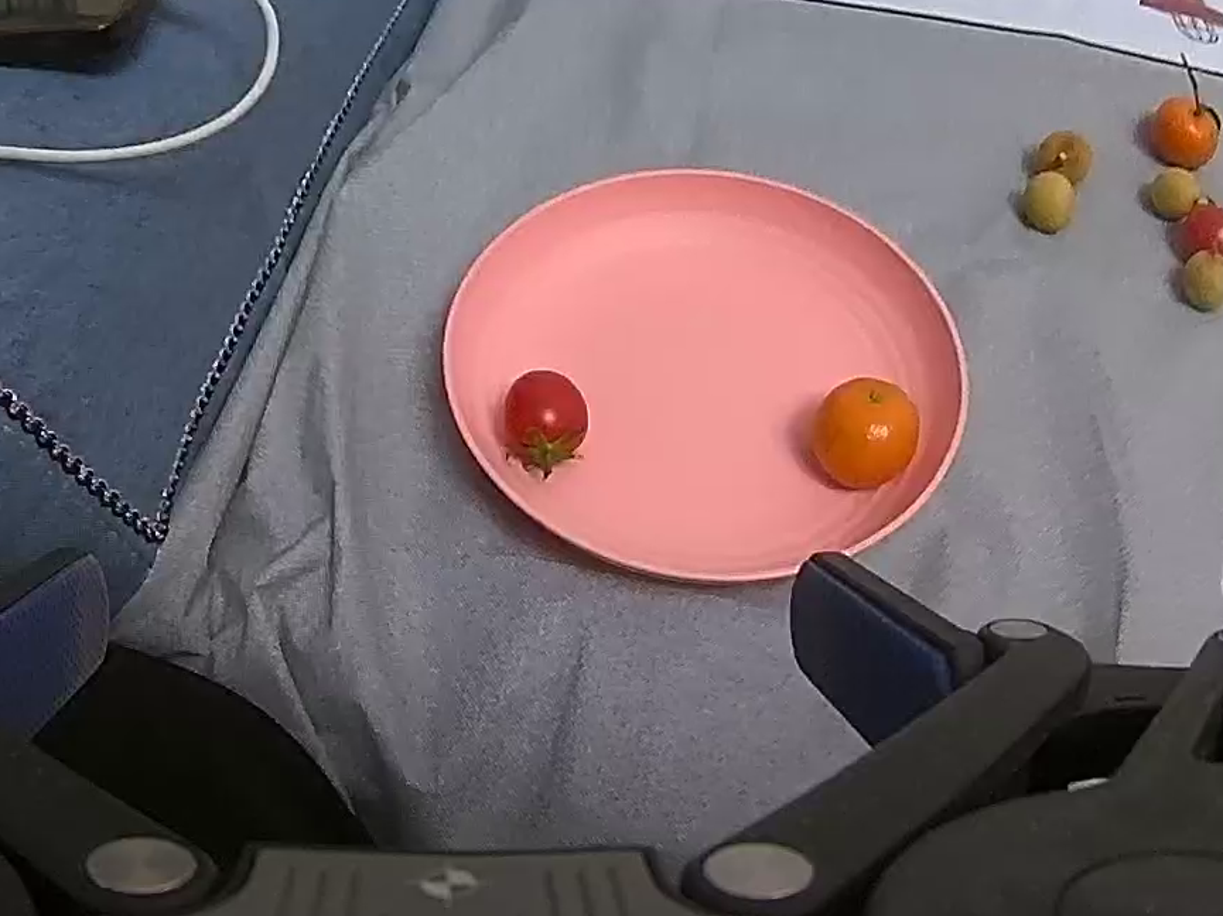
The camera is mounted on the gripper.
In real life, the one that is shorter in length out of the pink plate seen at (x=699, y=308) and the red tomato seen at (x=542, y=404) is the red tomato.
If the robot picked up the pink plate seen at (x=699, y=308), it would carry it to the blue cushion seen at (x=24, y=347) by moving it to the left in the frame.
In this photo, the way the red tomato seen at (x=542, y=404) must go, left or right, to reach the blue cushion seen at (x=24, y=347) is left.
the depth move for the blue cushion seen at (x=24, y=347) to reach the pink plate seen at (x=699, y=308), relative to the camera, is farther
